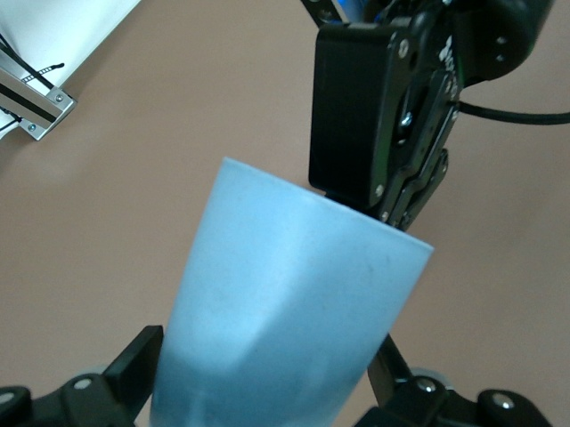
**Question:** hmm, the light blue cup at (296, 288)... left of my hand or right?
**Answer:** right

